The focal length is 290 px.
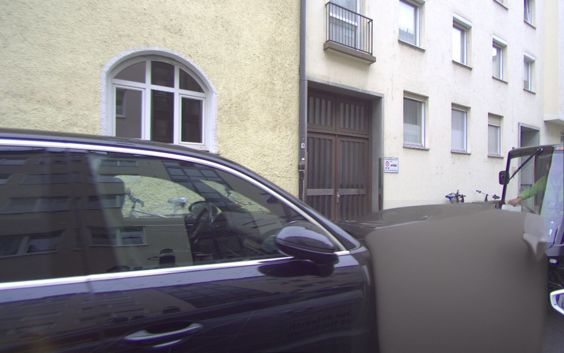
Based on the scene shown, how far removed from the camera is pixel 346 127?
25.0 ft

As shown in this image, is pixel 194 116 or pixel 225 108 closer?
pixel 225 108

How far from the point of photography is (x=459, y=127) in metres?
10.1

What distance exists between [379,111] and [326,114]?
1.56 metres

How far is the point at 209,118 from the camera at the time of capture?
5.45m

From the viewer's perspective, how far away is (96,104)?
4.37m

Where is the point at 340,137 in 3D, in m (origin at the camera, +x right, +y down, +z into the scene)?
(1.45, -1.01, 7.49)

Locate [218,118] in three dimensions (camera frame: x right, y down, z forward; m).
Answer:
(-1.21, -1.08, 5.38)

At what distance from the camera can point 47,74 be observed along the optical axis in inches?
161

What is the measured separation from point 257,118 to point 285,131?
0.70 m

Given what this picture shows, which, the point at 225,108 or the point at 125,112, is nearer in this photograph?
the point at 225,108

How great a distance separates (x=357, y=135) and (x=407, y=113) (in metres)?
2.29

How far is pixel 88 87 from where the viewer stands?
4351 mm

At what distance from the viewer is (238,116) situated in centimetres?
558

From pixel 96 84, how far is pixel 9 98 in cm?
103

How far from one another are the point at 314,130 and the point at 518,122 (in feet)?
33.3

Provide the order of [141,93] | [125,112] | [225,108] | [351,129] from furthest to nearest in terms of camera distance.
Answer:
[125,112] → [351,129] → [225,108] → [141,93]

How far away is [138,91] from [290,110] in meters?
2.90

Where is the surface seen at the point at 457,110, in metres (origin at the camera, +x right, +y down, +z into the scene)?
(6.06, -2.28, 10.08)

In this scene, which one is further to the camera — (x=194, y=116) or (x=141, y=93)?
(x=194, y=116)

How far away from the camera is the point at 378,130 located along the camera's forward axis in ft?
25.2

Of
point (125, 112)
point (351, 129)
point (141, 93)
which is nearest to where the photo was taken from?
point (141, 93)

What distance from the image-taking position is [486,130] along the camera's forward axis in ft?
36.1
